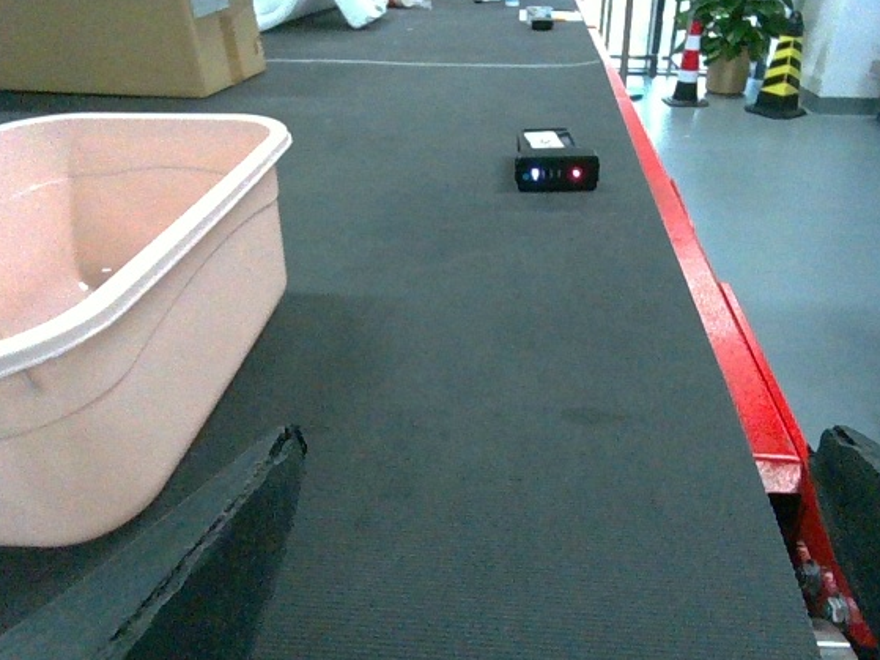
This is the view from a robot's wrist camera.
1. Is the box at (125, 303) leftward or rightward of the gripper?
Left.
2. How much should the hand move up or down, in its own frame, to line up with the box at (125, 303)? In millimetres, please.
69 mm down.
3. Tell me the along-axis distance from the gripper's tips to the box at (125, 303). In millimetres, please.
Roughly 160 mm.
